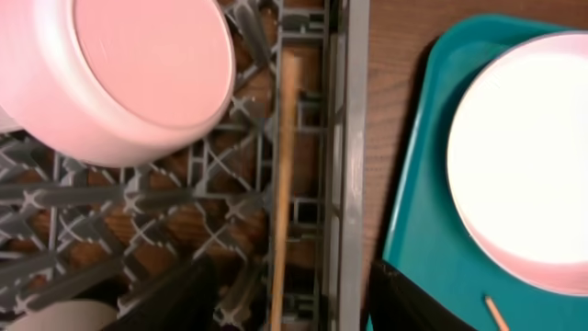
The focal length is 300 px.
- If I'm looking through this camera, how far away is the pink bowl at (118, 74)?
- 127 millimeters
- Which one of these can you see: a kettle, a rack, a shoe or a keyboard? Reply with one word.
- Rack
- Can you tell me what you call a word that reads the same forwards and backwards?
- A palindrome
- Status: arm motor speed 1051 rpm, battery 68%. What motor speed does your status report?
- 1051 rpm
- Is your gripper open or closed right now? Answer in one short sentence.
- My gripper is open.
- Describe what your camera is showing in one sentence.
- A pale pink bowl-like dish sits over a grey lattice rack holding a thin wooden stick, with a teal tray and a pale round dish to the right.
